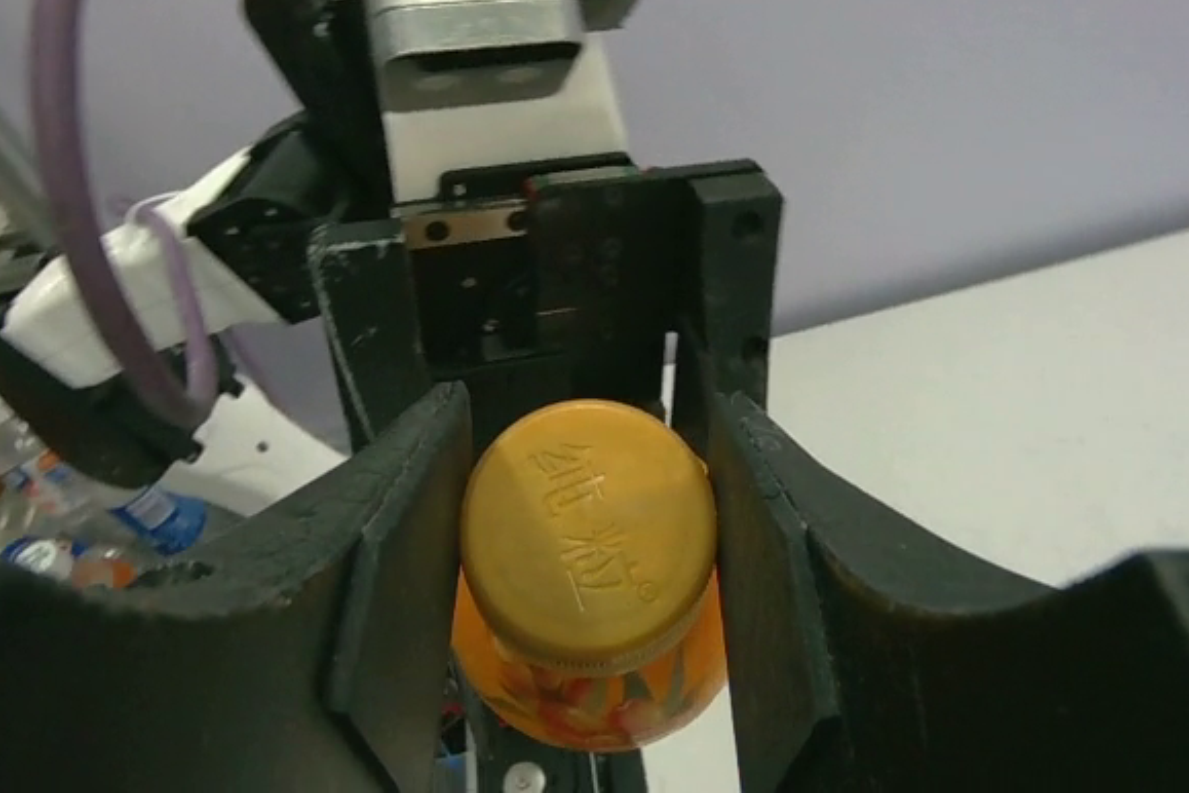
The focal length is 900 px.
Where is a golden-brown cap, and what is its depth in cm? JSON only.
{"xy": [586, 504], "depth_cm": 13.3}
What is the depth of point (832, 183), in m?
0.764
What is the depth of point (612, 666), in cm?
12.9
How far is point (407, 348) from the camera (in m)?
0.206
